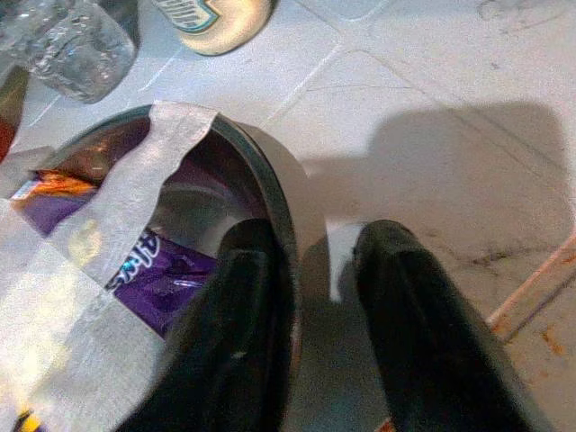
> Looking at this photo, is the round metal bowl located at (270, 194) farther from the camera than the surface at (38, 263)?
no
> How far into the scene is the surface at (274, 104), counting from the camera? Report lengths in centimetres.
16 centimetres
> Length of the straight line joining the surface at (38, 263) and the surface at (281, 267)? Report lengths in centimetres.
9 centimetres
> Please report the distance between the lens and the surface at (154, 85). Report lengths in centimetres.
22 centimetres
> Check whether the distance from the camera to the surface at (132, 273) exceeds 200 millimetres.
no
